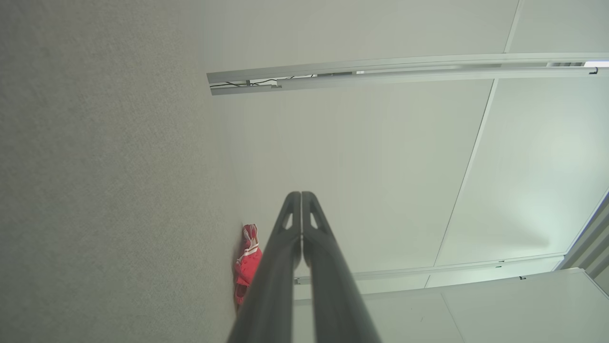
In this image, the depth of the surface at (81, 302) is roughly 16 centimetres.
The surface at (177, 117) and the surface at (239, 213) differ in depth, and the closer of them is the surface at (177, 117).
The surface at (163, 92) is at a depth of 27 centimetres.
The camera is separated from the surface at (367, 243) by 73 centimetres.
